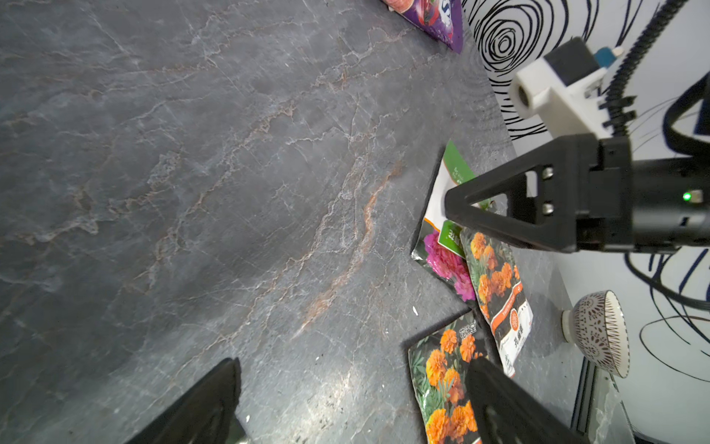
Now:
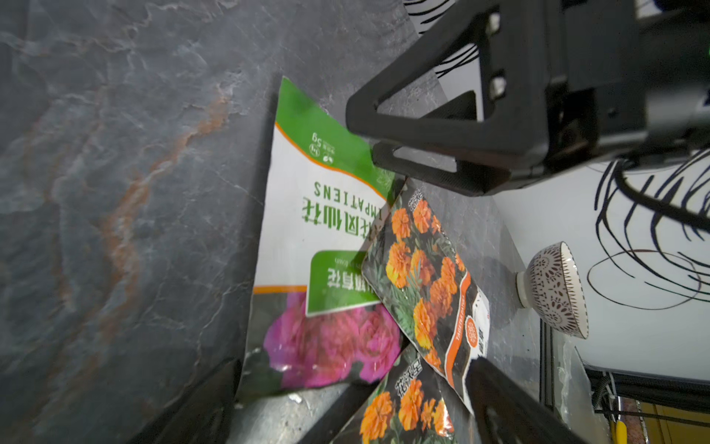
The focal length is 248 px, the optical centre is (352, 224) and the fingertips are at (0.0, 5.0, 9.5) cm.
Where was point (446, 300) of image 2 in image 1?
[501, 287]
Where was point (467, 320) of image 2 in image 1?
[512, 310]
